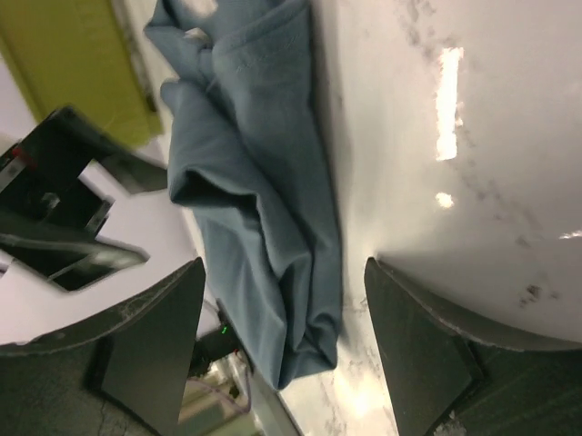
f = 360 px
Could you estimate how far pixel (405, 288) is from the camera? Report lengths in centimetres.

10.7 cm

Estimate the distance between the camera and pixel (406, 289). Report lengths in centimetres.

10.8 cm

Of pixel (479, 42) and pixel (180, 34), is the latter farther from the camera?

Yes

Range to pixel (577, 269)? Report lengths in centimetres.

7.6 cm

